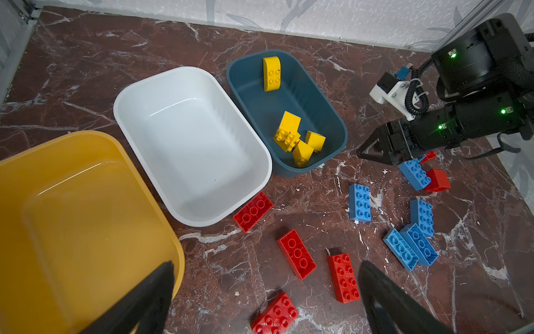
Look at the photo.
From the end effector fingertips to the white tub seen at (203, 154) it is 0.282 metres.
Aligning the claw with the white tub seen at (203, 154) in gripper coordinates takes 0.111 metres to the left and 0.048 metres down.
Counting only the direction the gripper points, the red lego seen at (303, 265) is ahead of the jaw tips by 0.139 metres.
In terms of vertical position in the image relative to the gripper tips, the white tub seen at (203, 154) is further up.
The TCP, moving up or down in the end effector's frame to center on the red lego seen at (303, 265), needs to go 0.178 metres down.
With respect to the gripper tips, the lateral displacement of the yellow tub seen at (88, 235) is 0.248 metres to the left.
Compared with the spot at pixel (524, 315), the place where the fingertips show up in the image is higher.
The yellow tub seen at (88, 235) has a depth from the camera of 0.263 metres.
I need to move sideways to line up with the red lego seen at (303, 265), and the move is 0.062 metres to the right.
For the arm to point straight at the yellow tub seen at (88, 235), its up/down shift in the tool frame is 0.112 metres down.
